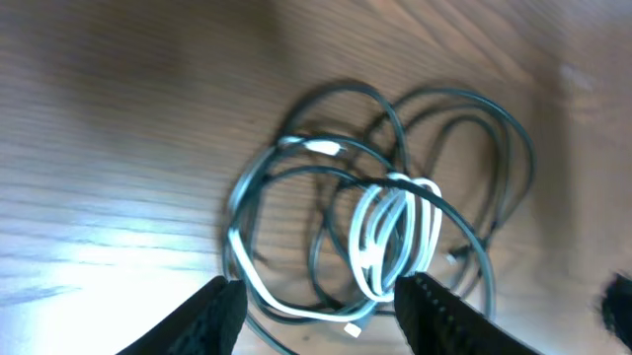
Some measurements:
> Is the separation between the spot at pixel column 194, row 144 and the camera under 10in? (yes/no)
Yes.
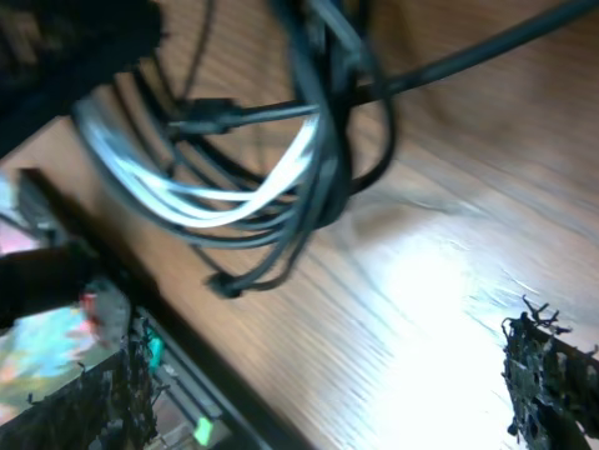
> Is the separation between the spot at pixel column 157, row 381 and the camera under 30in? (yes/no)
Yes.
